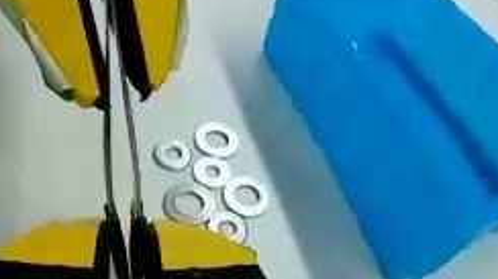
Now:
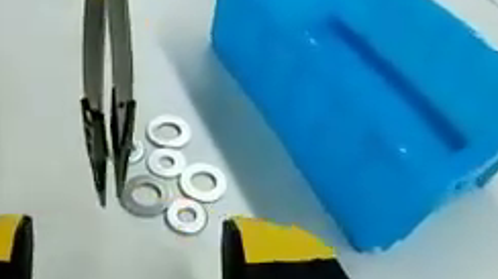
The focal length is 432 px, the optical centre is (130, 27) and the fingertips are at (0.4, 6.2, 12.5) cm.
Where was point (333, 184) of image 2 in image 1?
[374, 211]
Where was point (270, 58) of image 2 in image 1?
[322, 73]
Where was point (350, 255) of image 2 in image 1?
out of view
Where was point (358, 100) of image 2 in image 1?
[411, 129]
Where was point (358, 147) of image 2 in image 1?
[401, 175]
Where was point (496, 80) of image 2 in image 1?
out of view
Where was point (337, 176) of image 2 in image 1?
[380, 203]
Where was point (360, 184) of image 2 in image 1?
[399, 213]
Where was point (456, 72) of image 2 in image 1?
out of view
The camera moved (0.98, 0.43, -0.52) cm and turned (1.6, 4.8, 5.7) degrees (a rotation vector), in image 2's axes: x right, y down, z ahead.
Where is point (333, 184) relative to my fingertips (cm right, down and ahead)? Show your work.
Same point in image 1: (374, 211)
Lens distortion: too large to triangulate
Depth ≈ 14.6 cm
Right of the camera ≈ 7.9 cm
Down from the camera ≈ 6.1 cm
Offset = (right, down, depth) − fingertips = (7.9, 6.1, 14.6) − (0.4, 6.2, 12.5) = (7.5, -0.1, 2.1) cm
Between the fingers? no
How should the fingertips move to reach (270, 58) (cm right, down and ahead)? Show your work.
Same point in image 1: (322, 73)
Lens distortion: too large to triangulate
Depth ≈ 18.6 cm
Right of the camera ≈ 6.3 cm
Down from the camera ≈ 1.4 cm
Offset = (right, down, depth) − fingertips = (6.3, 1.4, 18.6) − (0.4, 6.2, 12.5) = (5.9, -4.8, 6.1) cm
Between the fingers? no
